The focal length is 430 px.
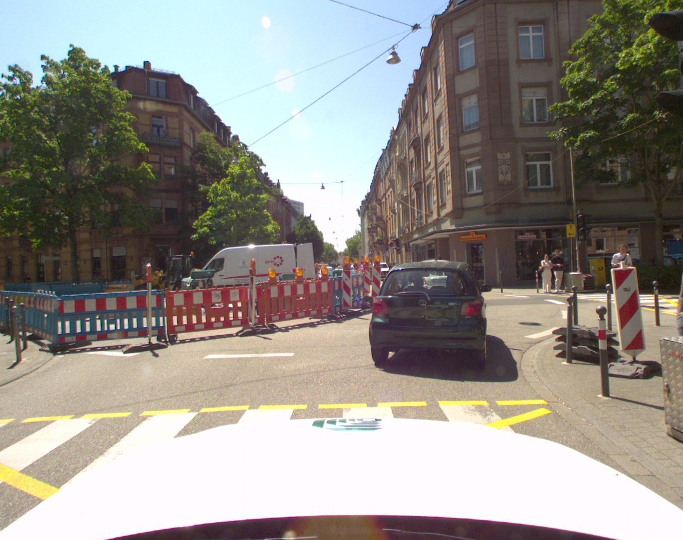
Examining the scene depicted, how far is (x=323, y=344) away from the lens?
26.0ft

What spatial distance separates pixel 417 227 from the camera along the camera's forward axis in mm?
34824

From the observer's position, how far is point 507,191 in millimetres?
22690

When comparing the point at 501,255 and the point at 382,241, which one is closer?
the point at 501,255

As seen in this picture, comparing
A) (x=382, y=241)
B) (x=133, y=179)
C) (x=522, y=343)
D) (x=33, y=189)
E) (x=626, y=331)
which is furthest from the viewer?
(x=382, y=241)

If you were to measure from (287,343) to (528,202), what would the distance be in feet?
63.1

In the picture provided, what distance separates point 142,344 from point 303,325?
3507 mm

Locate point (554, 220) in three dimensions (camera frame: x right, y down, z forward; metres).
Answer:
(11.50, -2.66, 22.89)

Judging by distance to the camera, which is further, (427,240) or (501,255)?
(427,240)

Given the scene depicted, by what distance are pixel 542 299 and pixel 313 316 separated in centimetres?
825

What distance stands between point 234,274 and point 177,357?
14.0 metres

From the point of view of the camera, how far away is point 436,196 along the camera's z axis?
95.1 feet

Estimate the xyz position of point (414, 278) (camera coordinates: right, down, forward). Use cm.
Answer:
(121, 13, 708)

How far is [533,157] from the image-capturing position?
23.4 meters

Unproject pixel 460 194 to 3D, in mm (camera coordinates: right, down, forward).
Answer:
(6842, -4281, 24310)

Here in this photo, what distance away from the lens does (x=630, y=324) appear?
5576 millimetres

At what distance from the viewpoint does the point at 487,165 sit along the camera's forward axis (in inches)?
907

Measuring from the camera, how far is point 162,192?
34491 mm

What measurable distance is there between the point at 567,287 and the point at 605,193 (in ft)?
62.1

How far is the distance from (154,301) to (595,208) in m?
22.8

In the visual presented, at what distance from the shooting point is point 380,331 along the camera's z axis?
5.80 metres

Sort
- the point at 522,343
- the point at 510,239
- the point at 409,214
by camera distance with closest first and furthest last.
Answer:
the point at 522,343, the point at 510,239, the point at 409,214

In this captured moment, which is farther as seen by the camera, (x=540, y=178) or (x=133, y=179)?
(x=133, y=179)
